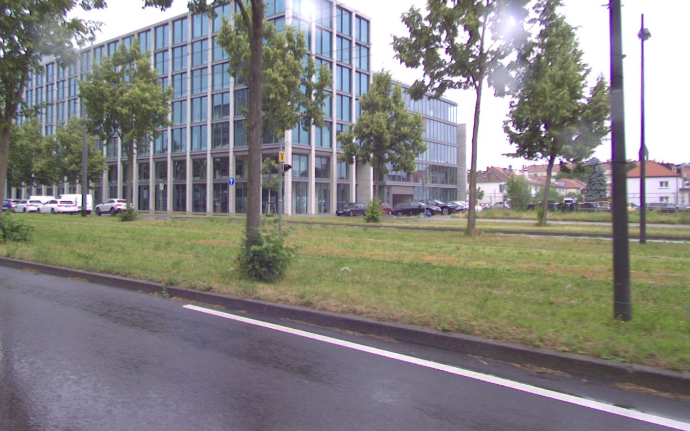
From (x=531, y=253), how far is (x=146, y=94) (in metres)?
21.5

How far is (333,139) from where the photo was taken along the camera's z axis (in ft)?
186

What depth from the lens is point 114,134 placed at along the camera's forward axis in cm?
2803

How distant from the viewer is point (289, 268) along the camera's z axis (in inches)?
307

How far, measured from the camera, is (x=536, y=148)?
88.7 feet

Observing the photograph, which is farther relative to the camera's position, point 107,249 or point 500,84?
point 500,84

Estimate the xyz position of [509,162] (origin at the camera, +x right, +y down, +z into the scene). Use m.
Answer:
(9.32, -3.00, 28.96)

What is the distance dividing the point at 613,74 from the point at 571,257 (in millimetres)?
10015

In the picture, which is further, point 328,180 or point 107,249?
point 328,180

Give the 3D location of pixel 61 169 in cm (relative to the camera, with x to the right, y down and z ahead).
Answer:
(-3186, -498, 5137)

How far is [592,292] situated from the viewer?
7783mm

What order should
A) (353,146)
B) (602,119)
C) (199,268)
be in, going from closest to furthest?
1. (199,268)
2. (602,119)
3. (353,146)

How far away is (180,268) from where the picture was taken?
10457 millimetres

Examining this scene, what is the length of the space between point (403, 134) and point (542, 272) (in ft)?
71.4

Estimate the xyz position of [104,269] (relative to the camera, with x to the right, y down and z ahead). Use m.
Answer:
(-5.09, 1.11, 9.89)

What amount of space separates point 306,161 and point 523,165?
1148 inches

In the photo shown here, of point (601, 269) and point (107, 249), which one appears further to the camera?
point (107, 249)

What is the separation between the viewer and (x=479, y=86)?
16.9 m

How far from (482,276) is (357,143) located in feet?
70.7

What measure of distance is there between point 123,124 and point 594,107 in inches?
1023

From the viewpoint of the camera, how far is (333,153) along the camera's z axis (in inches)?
2231

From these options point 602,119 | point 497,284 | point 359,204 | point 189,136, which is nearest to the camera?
point 497,284

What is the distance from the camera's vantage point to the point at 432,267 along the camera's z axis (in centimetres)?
1119
